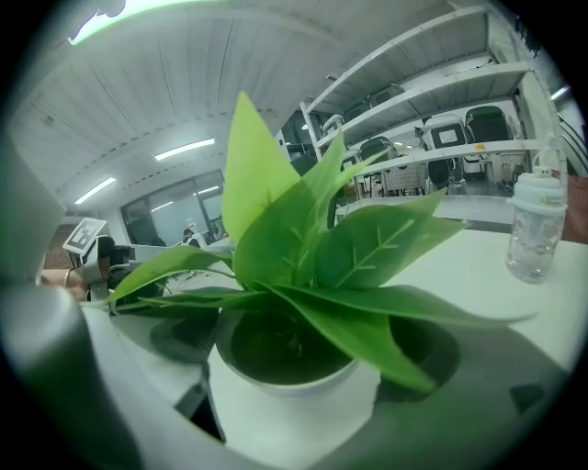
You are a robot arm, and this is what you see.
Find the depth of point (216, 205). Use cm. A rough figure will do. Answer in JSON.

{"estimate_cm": 388}

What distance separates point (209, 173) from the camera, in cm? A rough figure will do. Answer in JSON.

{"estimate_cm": 368}

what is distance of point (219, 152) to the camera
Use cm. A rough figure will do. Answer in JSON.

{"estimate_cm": 333}

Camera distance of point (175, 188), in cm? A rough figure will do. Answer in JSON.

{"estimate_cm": 328}

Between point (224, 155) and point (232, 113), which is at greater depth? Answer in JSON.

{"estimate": "point (224, 155)"}

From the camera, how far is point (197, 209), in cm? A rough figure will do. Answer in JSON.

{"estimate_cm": 364}

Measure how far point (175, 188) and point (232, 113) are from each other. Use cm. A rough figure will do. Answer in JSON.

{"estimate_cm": 283}

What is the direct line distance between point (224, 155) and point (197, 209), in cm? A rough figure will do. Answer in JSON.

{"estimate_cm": 183}

